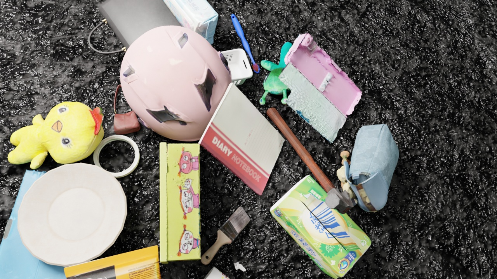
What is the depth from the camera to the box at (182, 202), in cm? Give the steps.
Opposite edges: (180, 143), (179, 260)
True size across the line of sight ≈ 23.0 cm
Size in pixels = √((180 - 179)² + (260 - 143)²) = 117 px
Focal length ≈ 360 px
Distance from the camera = focal length × true size / size in pixels = 360 × 23.0 / 117 = 70.8 cm
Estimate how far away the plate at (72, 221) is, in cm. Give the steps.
Opposite edges: (17, 215), (126, 215)
True size across the line of sight ≈ 20.5 cm
Size in pixels = 126 - 17 = 109 px
Distance from the camera = focal length × true size / size in pixels = 360 × 20.5 / 109 = 67.7 cm
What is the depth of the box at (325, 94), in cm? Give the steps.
Opposite edges: (285, 55), (345, 121)
True size across the line of sight ≈ 20.8 cm
Size in pixels = √((345 - 285)² + (121 - 55)²) = 89 px
Distance from the camera = focal length × true size / size in pixels = 360 × 20.8 / 89 = 84.1 cm
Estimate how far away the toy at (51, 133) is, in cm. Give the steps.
Opposite edges: (10, 141), (102, 126)
True size across the line of sight ≈ 18.9 cm
Size in pixels = √((102 - 10)² + (141 - 126)²) = 93 px
Distance from the camera = focal length × true size / size in pixels = 360 × 18.9 / 93 = 73.2 cm
